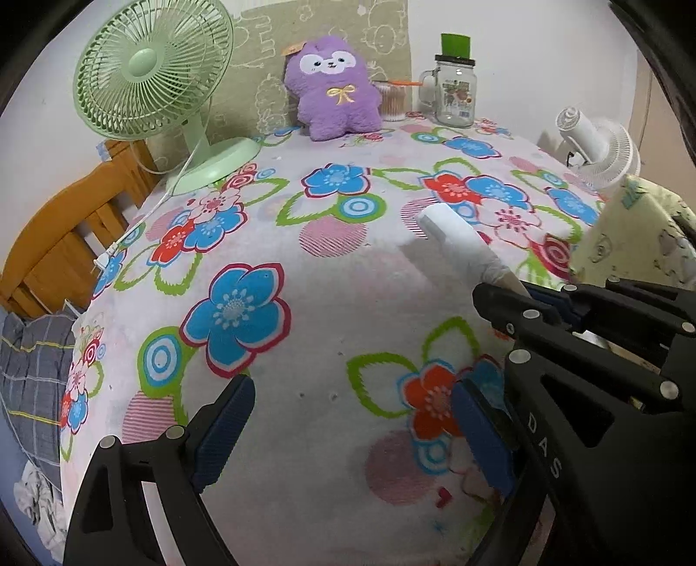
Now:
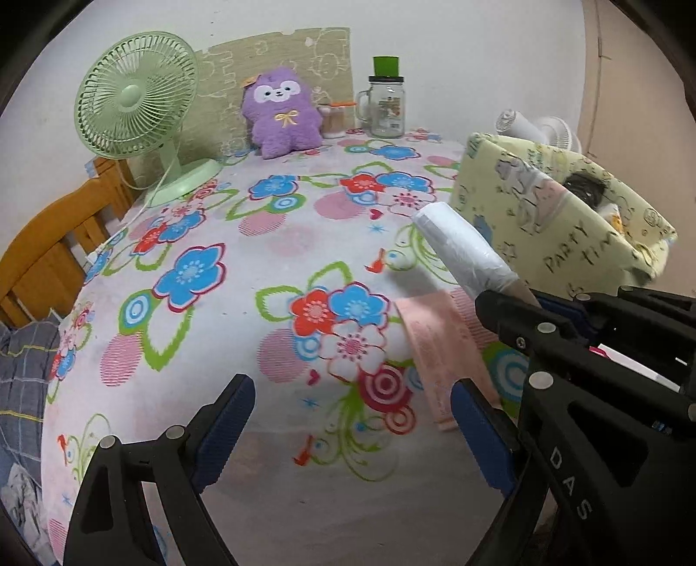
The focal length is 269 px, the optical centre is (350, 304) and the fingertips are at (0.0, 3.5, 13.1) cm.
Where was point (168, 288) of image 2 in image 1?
[204, 331]
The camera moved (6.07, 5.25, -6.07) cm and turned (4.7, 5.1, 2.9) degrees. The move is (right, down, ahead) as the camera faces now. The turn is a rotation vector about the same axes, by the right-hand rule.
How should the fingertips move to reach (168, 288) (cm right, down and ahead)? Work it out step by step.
Same point in image 1: (204, 331)
Lens distortion: too large to triangulate
Depth ≈ 21.4 cm
Right of the camera ≈ -17.4 cm
Down from the camera ≈ -1.5 cm
From the fingertips = (right, down, depth) - fingertips = (-17.4, -1.5, 21.4) - (0.0, 3.5, 13.1) = (-17.4, -5.0, 8.3) cm
Is that point where the fingertips would close? no
